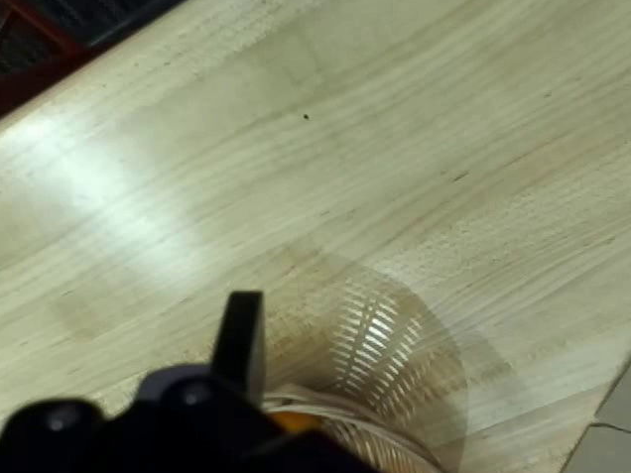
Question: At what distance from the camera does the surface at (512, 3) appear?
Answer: It's about 266 millimeters away.

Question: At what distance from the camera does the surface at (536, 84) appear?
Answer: It's about 278 millimeters away.

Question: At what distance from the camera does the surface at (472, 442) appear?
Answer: It's about 354 millimeters away.

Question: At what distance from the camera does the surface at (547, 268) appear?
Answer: It's about 311 millimeters away.

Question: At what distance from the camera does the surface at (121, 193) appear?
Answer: It's about 314 millimeters away.

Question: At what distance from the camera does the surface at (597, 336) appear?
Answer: It's about 322 millimeters away.

